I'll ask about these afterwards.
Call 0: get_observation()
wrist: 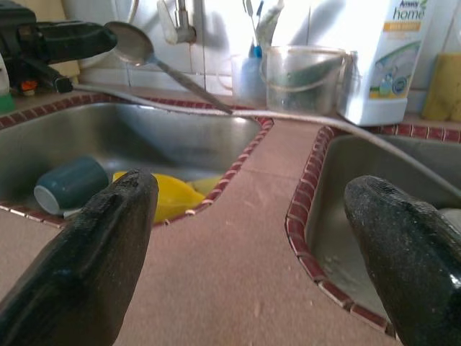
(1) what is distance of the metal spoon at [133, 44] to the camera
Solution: 305 millimetres
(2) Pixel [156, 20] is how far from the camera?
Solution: 555 millimetres
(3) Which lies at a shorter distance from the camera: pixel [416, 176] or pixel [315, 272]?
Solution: pixel [315, 272]
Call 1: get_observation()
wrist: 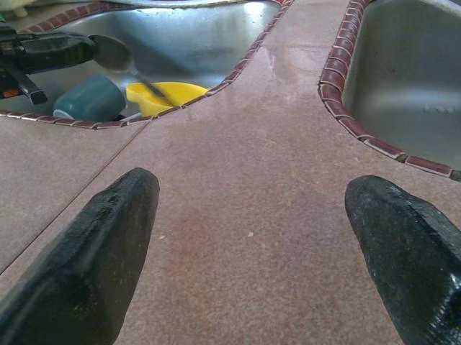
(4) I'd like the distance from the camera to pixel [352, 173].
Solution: 132 millimetres
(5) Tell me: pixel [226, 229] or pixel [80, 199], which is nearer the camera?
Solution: pixel [226, 229]
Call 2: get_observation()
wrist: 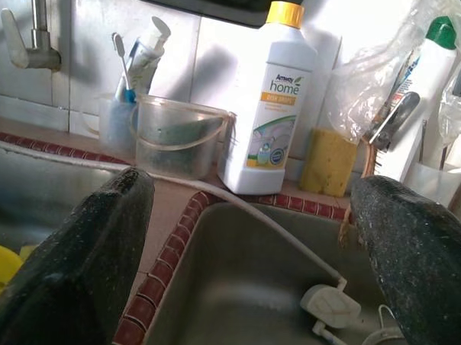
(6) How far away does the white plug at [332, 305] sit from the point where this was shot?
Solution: 402 millimetres
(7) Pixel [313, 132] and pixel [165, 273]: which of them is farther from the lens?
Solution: pixel [313, 132]
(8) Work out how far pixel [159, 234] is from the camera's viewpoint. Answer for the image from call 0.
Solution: 213 millimetres
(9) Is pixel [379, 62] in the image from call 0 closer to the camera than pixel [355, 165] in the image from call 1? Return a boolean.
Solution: false
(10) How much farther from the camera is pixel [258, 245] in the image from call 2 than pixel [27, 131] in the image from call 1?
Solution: 191 millimetres
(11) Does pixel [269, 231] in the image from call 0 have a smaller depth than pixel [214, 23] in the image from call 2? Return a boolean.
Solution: true
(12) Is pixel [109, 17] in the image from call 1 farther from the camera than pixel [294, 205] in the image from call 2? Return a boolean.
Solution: true
